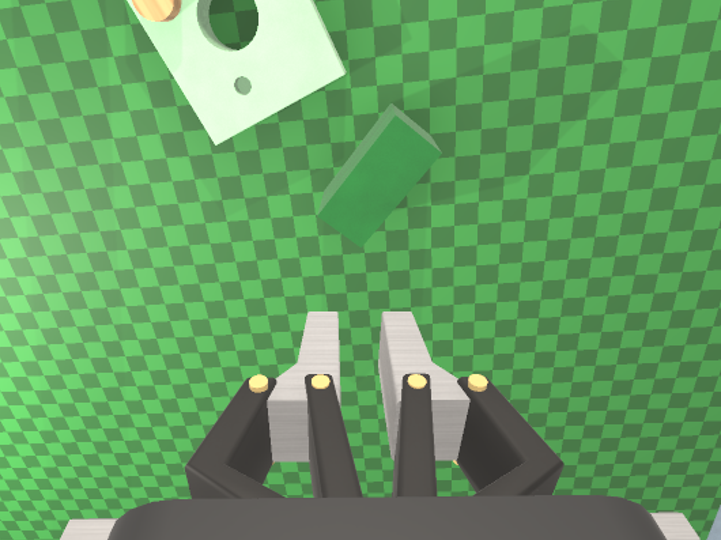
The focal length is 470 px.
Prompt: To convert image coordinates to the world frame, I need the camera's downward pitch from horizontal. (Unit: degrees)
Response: 64 degrees.

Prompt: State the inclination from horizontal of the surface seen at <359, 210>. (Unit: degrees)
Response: 0 degrees.

